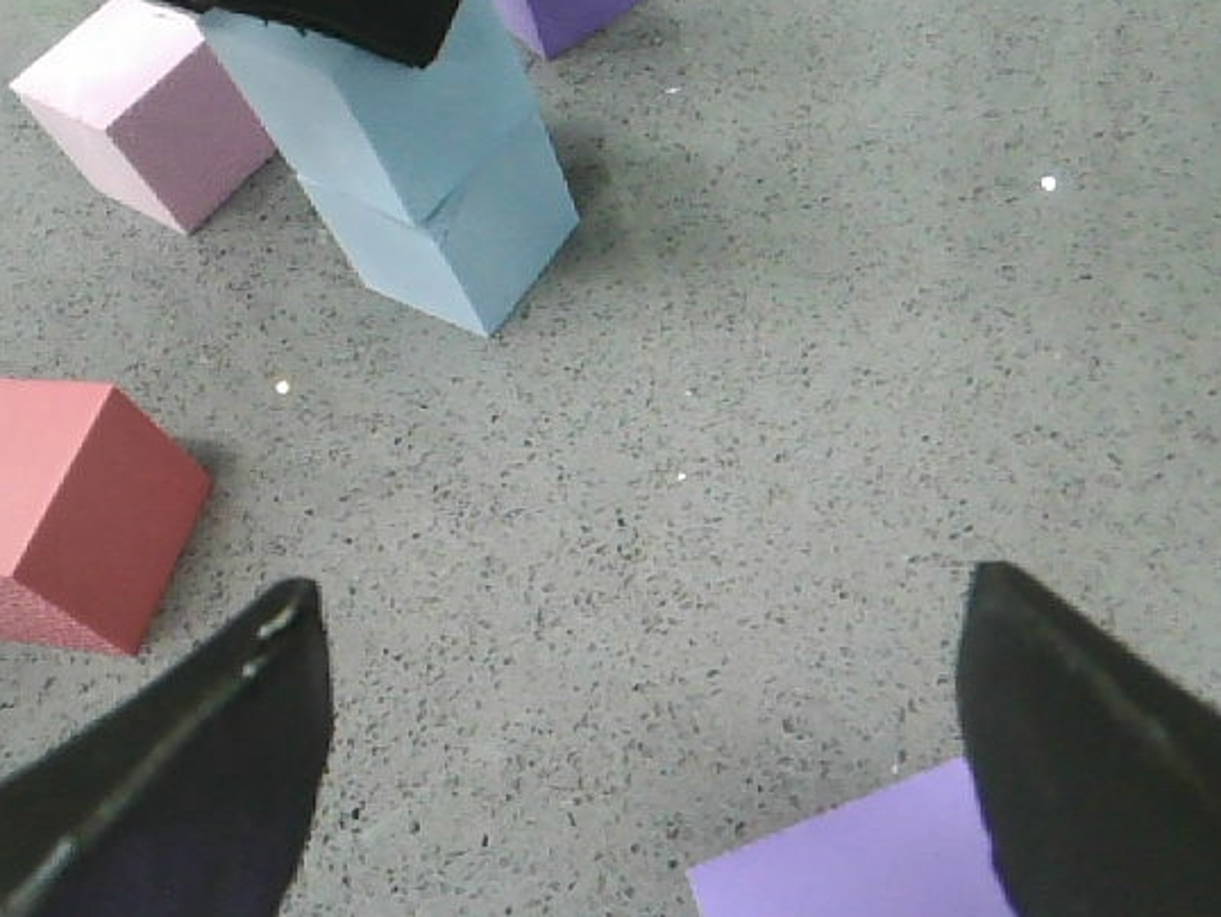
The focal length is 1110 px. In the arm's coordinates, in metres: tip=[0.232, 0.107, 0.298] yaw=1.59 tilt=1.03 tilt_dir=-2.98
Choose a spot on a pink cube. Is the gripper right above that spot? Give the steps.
Pink cube: at (62, 500)
Going straight down, the gripper lands at: (830, 910)
Offset right in the picture ~ -0.199 m
Offset up in the picture ~ 0.114 m
Picture right, in the arm's axes = (cos(yaw), sin(yaw)) = (cos(1.59), sin(1.59)) = (-0.019, 1.000)
Picture up, in the arm's axes = (-sin(yaw), cos(yaw)) = (-1.000, -0.019)
Move = offset right * picture right + offset up * picture up = -0.199 * (-0.019, 1.000) + 0.114 * (-1.000, -0.019) = (-0.110, -0.201) m
Target = tip + move = (0.232, 0.107) + (-0.110, -0.201) = (0.122, -0.094) m
Distance to move = sqrt((-0.110)**2 + (-0.201)**2) = 0.229 m
Lined up (within 0.02 m)? 0.229 >= 0.02, so no
